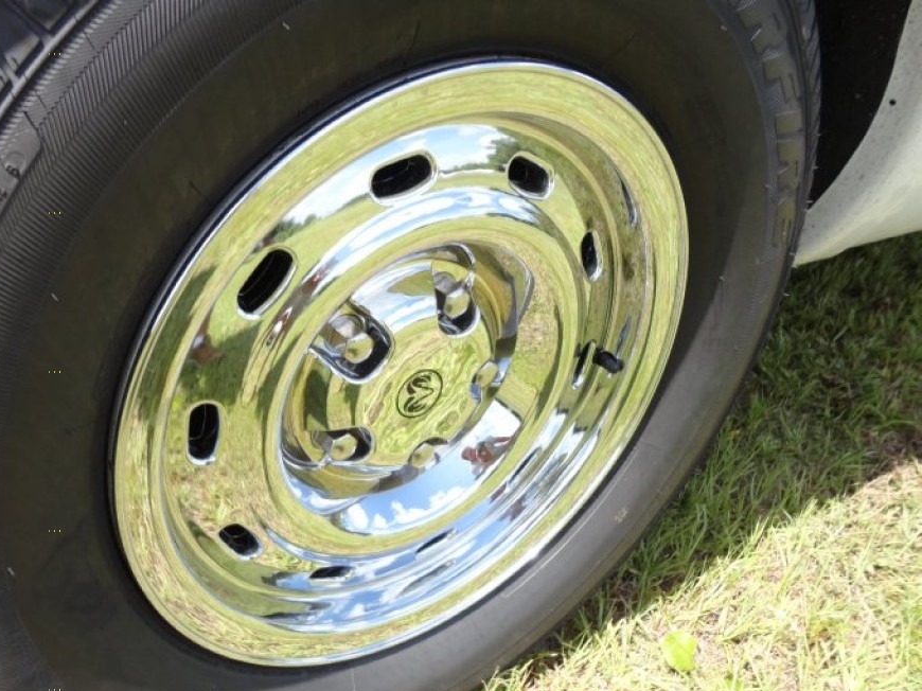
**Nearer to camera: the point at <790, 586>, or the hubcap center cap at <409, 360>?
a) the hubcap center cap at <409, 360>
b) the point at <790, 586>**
a

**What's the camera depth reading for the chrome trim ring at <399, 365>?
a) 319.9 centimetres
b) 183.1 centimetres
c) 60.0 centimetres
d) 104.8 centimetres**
d

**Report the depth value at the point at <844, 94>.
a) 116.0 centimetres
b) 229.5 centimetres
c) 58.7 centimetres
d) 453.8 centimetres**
a

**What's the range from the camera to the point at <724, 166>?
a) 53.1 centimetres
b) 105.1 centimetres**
b

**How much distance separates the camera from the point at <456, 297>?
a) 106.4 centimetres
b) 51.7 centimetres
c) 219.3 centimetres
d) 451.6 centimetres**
a

